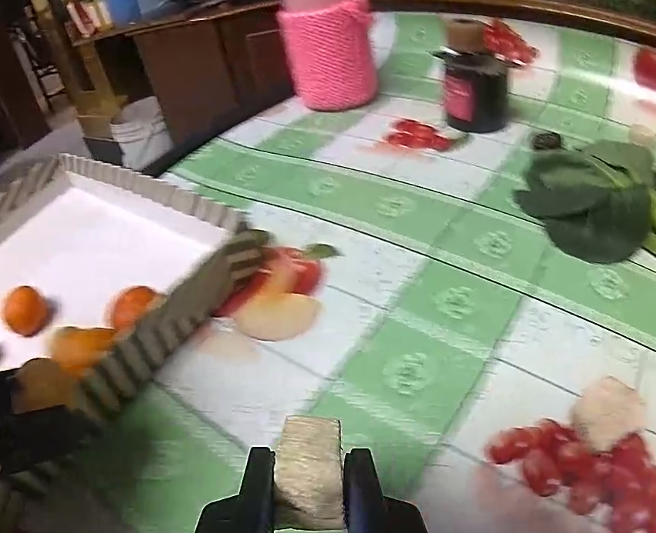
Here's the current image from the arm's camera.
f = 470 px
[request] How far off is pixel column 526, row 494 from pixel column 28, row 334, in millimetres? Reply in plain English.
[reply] ~280 millimetres
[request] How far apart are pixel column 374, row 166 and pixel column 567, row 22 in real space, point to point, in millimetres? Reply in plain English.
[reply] That's roughly 903 millimetres.
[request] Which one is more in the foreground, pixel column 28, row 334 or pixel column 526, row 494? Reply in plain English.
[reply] Pixel column 526, row 494 is nearer the lens.
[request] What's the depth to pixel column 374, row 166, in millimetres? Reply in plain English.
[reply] Estimated at 339 millimetres.
